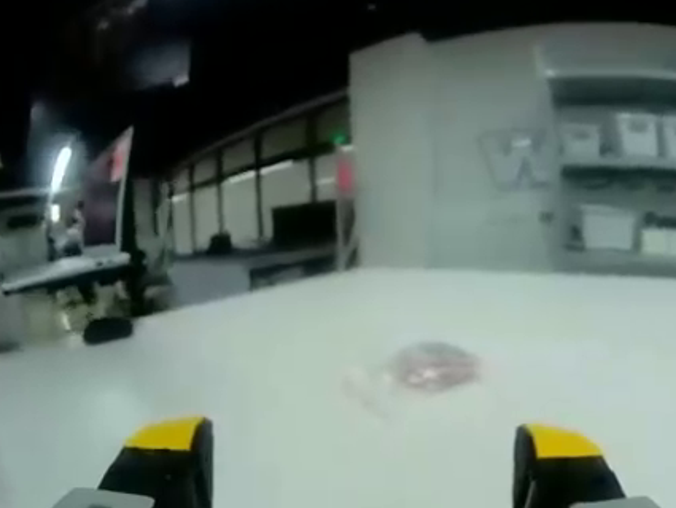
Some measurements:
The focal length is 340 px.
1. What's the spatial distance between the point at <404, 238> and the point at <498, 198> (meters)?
About 1.026 m apart.
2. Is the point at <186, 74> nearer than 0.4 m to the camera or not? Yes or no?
No.
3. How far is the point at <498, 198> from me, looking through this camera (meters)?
It's 2.931 m away.
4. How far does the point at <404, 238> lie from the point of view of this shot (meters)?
About 3.352 m from the camera.
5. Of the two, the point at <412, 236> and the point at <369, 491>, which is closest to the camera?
Should be the point at <369, 491>.
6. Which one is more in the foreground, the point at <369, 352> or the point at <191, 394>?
That would be the point at <191, 394>.
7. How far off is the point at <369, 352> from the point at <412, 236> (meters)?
I'd say 3.014 m.
